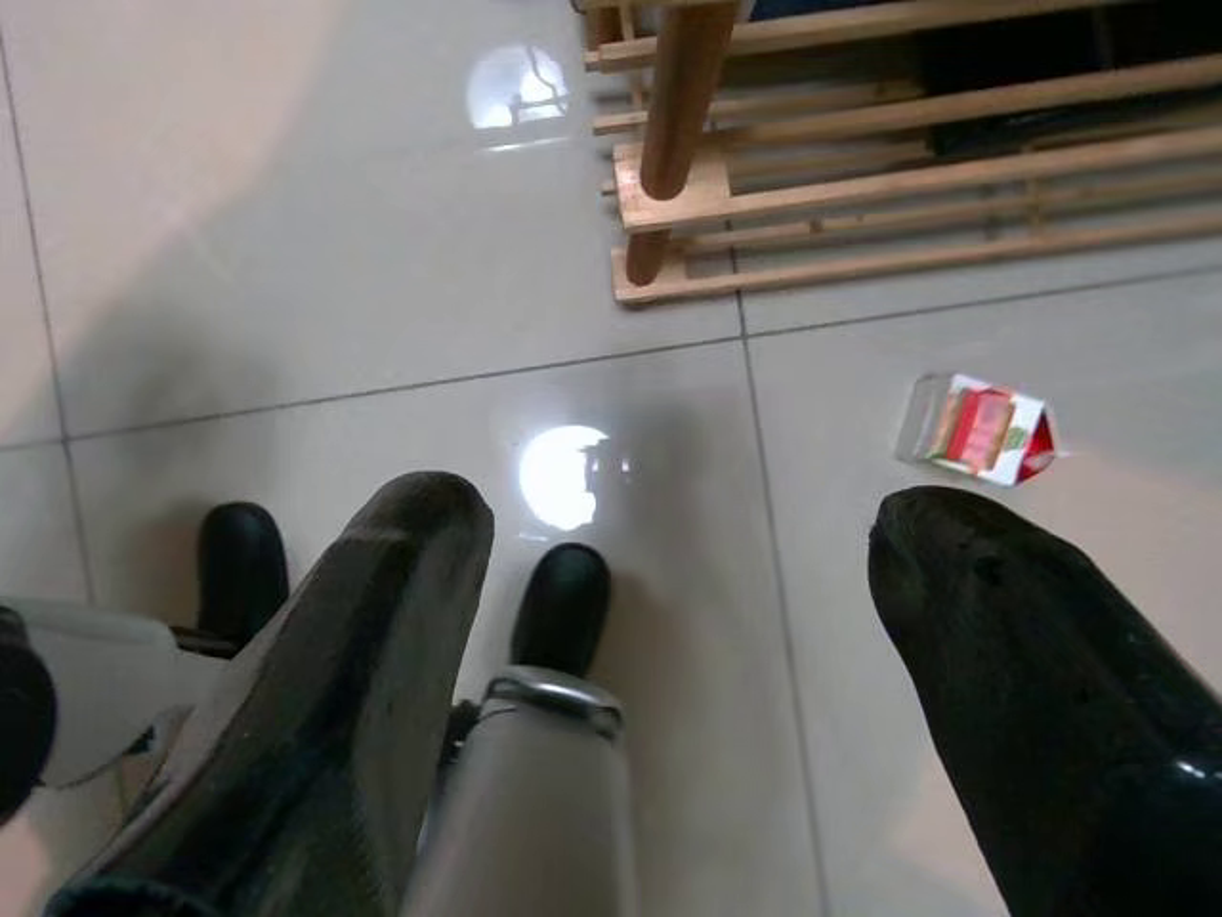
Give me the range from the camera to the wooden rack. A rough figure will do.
15 inches
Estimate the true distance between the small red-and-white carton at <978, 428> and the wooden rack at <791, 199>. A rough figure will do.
11 inches
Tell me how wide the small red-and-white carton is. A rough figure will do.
3 inches
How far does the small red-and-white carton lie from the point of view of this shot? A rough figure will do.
22 inches
